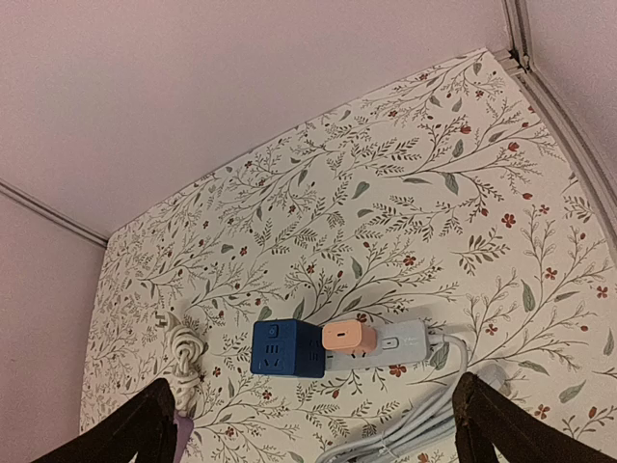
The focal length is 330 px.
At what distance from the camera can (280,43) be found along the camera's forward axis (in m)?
0.459

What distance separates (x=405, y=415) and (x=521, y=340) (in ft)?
0.466

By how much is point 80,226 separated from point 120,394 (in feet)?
1.834

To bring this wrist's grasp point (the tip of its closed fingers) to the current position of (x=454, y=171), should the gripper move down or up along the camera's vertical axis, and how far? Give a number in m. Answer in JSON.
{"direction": "up", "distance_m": 0.128}

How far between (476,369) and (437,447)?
0.293 ft

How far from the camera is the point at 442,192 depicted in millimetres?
390

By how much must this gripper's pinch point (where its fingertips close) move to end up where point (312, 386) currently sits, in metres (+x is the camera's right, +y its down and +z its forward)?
(0.002, 0.138, 0.277)

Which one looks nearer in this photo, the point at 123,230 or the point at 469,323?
the point at 469,323

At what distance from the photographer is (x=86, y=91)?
485 mm

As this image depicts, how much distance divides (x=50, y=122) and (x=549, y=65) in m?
0.935

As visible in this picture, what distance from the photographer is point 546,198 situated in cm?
31.0

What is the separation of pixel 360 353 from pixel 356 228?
172mm

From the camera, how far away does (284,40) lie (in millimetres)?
453

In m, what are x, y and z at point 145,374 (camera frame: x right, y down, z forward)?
(-0.324, 0.285, 0.549)

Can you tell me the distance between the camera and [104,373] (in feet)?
2.081

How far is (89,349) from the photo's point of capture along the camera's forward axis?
0.723 metres

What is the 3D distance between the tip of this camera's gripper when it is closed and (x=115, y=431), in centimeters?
5.9

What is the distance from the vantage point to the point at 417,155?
43.2cm

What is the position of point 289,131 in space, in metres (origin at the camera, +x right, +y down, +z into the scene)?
(-0.039, -0.188, 0.613)

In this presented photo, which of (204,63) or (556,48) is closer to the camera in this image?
(556,48)

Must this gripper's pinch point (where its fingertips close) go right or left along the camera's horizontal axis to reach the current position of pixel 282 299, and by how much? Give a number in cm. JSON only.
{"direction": "left", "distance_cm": 3.9}

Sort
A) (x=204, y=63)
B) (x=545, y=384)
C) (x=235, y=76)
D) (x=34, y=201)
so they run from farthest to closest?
(x=34, y=201) > (x=235, y=76) > (x=204, y=63) > (x=545, y=384)

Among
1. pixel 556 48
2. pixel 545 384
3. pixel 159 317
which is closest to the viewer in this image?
pixel 545 384

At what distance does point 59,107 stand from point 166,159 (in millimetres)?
270

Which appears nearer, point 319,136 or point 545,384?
point 545,384

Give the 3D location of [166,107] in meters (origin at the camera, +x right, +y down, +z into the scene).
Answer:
(-0.269, -0.229, 0.548)

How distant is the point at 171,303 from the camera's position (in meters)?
0.591
